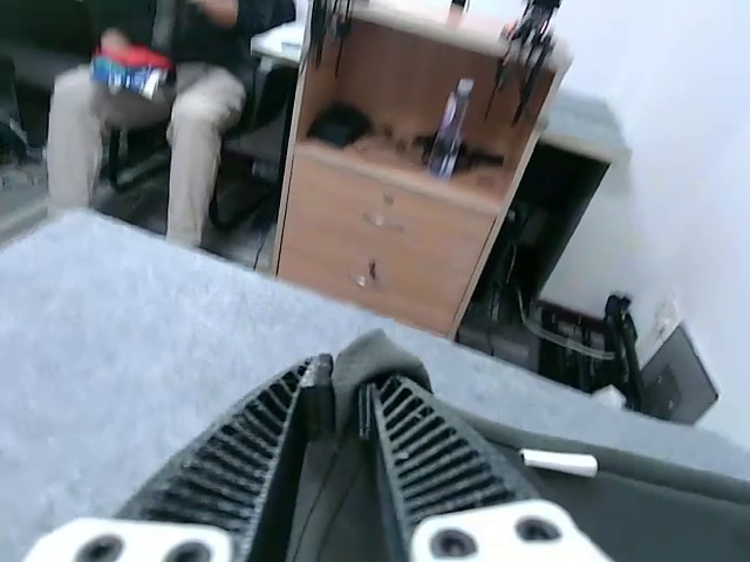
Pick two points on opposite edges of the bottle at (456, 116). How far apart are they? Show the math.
Actual size ≈ 24.2 cm
Opposite edges: (437, 177), (468, 79)
Size in pixels = √((468 - 437)² + (177 - 79)²) = 103 px
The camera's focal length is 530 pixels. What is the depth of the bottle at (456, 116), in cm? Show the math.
Depth = focal length × actual size / size in pixels = 530 × 24.2 / 103 = 124.5 cm
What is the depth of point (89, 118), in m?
1.397
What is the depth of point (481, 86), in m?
1.356
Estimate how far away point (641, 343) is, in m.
1.494
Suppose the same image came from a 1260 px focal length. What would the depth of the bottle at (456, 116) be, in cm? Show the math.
Depth = focal length × actual size / size in pixels = 1260 × 24.2 / 103 = 296.0 cm
